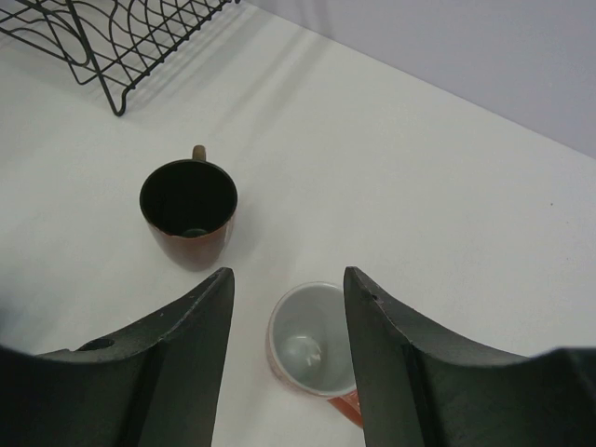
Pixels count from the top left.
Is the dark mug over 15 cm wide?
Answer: No
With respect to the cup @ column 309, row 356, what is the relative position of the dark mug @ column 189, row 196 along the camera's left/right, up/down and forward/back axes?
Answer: 9.7 cm left; 12.9 cm up; 0.1 cm back
